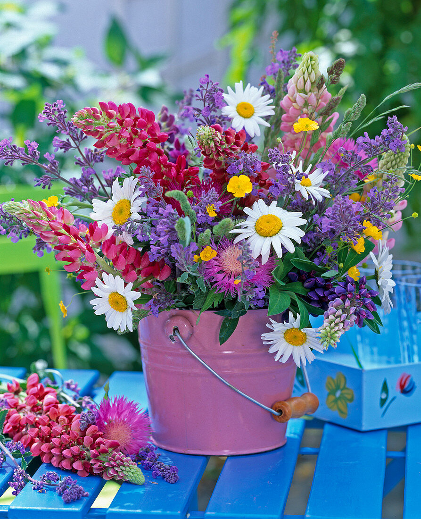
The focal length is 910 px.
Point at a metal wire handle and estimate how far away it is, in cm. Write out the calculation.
Position in the image: (219, 378)
Edge pixels: (173, 334), (280, 415)
Apparent span = sqrt((280 - 173)**2 + (415 - 334)**2) = 134 px
Physical span ~ 10.7 cm
Depth = focal length * physical span / apparent span = 910 * 10.7 / 134 = 72.7 cm
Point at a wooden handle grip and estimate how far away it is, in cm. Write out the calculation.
Position in the image: (295, 406)
Edge pixels: (272, 414), (318, 399)
Apparent span = sqrt((318 - 272)**2 + (414 - 399)**2) = 48 px
Physical span ~ 4.1 cm
Depth = focal length * physical span / apparent span = 910 * 4.1 / 48 = 77.7 cm
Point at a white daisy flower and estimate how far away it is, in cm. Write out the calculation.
Position in the image: (269, 229)
Edge pixels: (230, 231), (301, 229)
Apparent span = sqrt((301 - 230)**2 + (231 - 229)**2) = 71 px
Physical span ~ 5.3 cm
Depth = focal length * physical span / apparent span = 910 * 5.3 / 71 = 67.9 cm
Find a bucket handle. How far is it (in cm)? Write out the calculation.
Position in the image: (278, 406)
Edge pixels: (166, 330), (310, 414)
Apparent span = sqrt((310 - 166)**2 + (414 - 330)**2) = 167 px
Physical span ~ 13.9 cm
Depth = focal length * physical span / apparent span = 910 * 13.9 / 167 = 75.7 cm
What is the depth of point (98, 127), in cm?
69.2
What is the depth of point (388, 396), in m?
0.81
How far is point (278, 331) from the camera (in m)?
0.71
